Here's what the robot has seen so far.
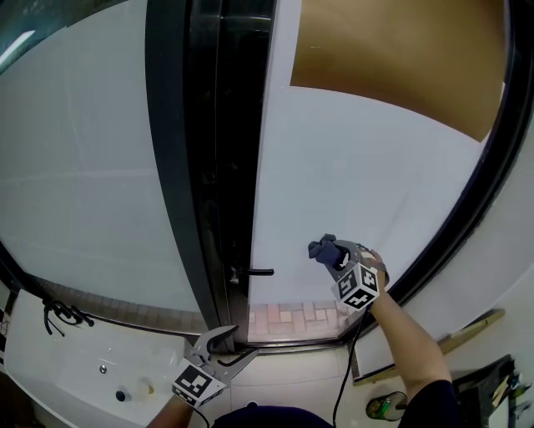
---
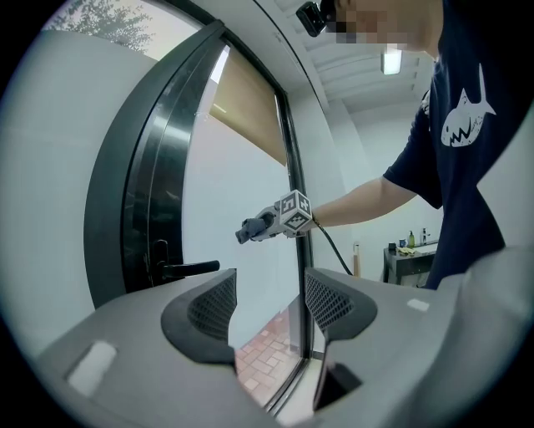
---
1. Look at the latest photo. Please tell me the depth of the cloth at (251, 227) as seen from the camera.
Close to 14.4 in.
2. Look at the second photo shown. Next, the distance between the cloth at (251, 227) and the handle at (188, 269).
~7.9 in
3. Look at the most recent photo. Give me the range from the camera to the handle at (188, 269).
The depth is 8.2 in.
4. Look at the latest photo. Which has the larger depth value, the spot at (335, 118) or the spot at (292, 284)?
Looks like the spot at (335, 118).
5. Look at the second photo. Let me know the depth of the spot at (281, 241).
Roughly 25.1 in.
